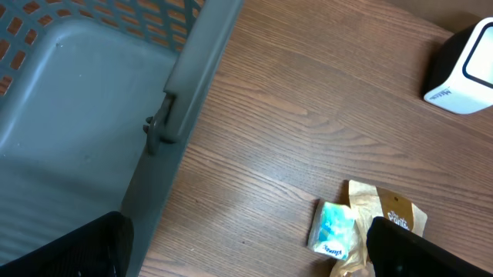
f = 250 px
Prompt: How far away does the teal packet at (331, 233) sit from the point where this was shot, in mm?
Response: 350 millimeters.

Prompt: Tell me how wide the teal packet at (331, 233) is. In mm, please.
Response: 55 millimeters.

